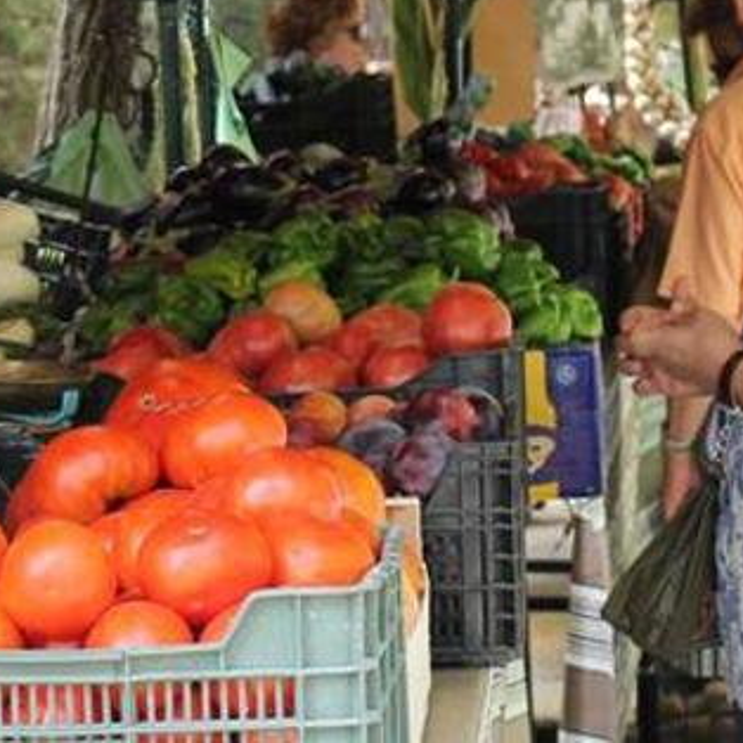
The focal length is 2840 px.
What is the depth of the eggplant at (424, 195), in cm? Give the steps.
Opposite edges: (388, 204), (459, 191)
Actual span ≈ 14.3 cm
Apparent span = √((459 − 388)² + (204 − 191)²) = 72 px
Depth = focal length × actual span ÷ apparent span = 2840 × 14.3 ÷ 72 = 564.1 cm
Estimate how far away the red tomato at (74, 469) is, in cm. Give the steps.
Opposite edges: (13, 489), (160, 478)
Actual span ≈ 15.4 cm
Apparent span = √((160 − 13)² + (489 − 478)²) = 147 px
Depth = focal length × actual span ÷ apparent span = 2840 × 15.4 ÷ 147 = 297.5 cm
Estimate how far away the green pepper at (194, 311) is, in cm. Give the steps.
Opposite edges: (159, 284), (221, 326)
Actual span ≈ 12.9 cm
Apparent span = √((221 − 159)² + (326 − 284)²) = 75 px
Depth = focal length × actual span ÷ apparent span = 2840 × 12.9 ÷ 75 = 488.5 cm
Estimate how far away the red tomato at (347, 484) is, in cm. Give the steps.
Opposite edges: (318, 447), (375, 539)
Actual span ≈ 11.4 cm
Apparent span = √((375 − 318)² + (539 − 447)²) = 108 px
Depth = focal length × actual span ÷ apparent span = 2840 × 11.4 ÷ 108 = 299.8 cm
